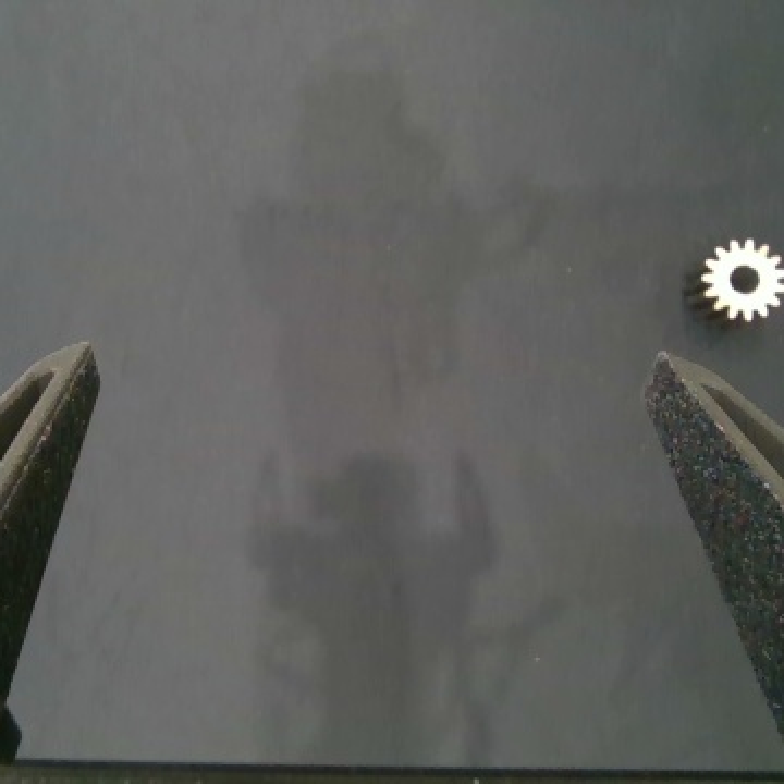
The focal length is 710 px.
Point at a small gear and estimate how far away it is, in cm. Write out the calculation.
Location: (745, 273)
Opposite edges: (706, 268), (782, 293)
Apparent size = sqrt((782 - 706)**2 + (293 - 268)**2) = 80 px
True size ~ 4.0 cm
Depth = focal length * true size / apparent size = 710 * 4.0 / 80 = 35.5 cm
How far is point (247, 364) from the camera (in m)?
0.410
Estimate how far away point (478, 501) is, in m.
0.393
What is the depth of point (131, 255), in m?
0.421
